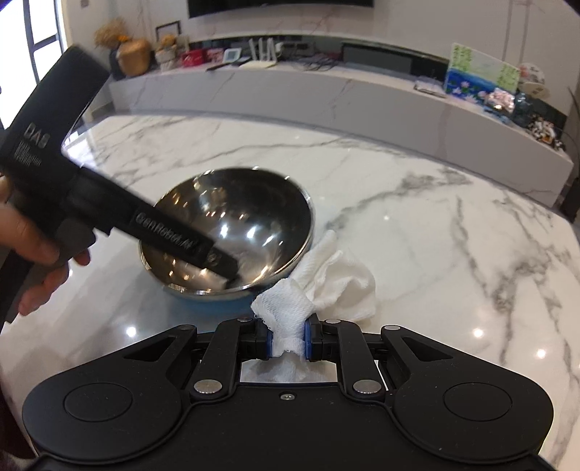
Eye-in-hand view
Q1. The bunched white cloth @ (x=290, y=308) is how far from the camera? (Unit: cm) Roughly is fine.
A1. The bunched white cloth @ (x=290, y=308) lies at roughly 12cm from the camera.

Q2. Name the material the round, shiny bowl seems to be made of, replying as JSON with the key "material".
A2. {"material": "metal"}

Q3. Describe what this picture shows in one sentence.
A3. A hand holds a black gripper labelled Hestra Robotics beside a shiny metal bowl on a white marble table, with a bunched white cloth held in the black gripper jaws at the bottom of the view.

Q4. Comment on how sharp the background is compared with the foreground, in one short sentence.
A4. The background is softer and blurrier than the foreground.

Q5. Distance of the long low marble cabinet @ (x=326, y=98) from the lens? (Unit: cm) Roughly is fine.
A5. The range from the camera to the long low marble cabinet @ (x=326, y=98) is 122cm.

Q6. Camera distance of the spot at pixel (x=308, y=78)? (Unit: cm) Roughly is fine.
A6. The spot at pixel (x=308, y=78) has a depth from the camera of 118cm.

